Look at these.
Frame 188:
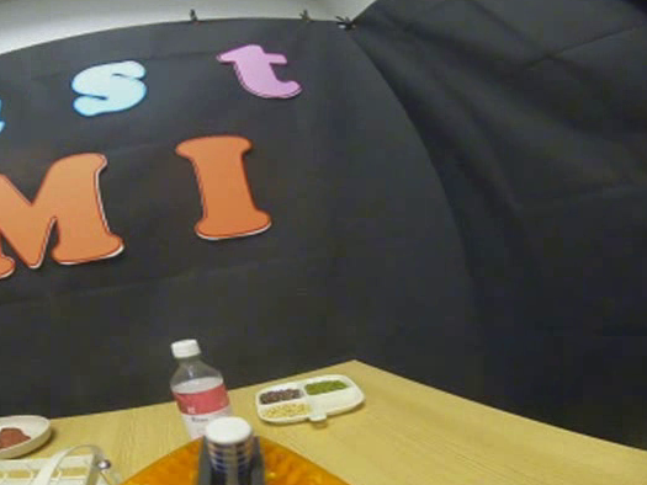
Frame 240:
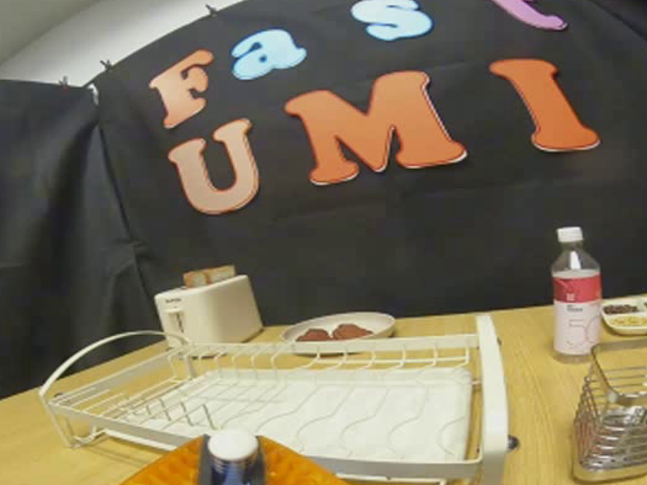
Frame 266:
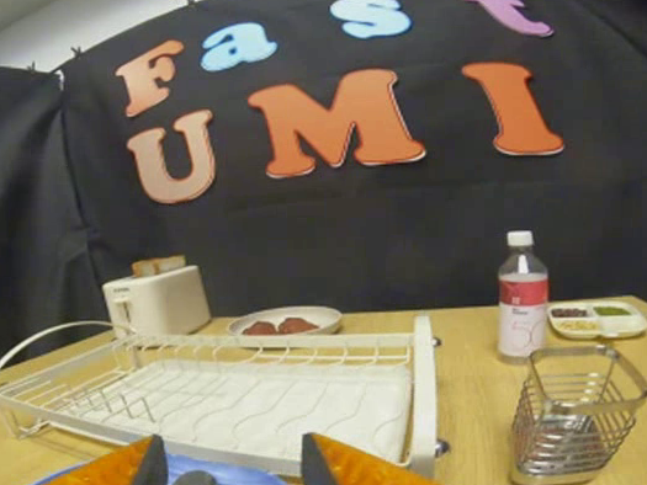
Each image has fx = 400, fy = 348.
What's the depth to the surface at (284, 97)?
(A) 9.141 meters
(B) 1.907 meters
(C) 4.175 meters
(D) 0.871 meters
(D) 0.871 meters
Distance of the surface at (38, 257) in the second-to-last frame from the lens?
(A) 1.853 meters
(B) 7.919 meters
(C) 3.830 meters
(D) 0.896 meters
(D) 0.896 meters
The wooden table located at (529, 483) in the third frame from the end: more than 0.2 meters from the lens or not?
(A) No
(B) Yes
(B) Yes
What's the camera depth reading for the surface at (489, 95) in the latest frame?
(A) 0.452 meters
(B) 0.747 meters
(B) 0.747 meters
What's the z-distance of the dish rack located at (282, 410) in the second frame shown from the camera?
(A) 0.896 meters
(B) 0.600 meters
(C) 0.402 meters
(C) 0.402 meters
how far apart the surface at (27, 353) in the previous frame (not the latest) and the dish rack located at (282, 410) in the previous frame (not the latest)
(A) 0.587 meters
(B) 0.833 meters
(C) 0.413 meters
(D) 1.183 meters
(B) 0.833 meters
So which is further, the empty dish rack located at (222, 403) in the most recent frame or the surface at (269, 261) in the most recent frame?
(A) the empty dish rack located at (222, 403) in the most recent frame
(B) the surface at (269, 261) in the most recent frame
(B) the surface at (269, 261) in the most recent frame
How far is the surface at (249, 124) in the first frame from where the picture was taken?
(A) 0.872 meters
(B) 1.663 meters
(A) 0.872 meters
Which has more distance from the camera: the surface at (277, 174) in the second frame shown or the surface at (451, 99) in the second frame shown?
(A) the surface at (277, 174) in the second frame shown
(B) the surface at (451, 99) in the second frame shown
(A) the surface at (277, 174) in the second frame shown
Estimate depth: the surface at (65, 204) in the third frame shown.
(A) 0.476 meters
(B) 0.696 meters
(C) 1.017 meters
(C) 1.017 meters
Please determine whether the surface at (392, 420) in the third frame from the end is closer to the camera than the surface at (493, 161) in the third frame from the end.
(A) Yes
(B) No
(A) Yes
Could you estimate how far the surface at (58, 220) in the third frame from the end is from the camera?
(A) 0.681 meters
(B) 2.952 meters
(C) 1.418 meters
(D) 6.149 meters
(A) 0.681 meters
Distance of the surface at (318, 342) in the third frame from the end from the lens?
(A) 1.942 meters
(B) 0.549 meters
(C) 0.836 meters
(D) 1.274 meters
(C) 0.836 meters
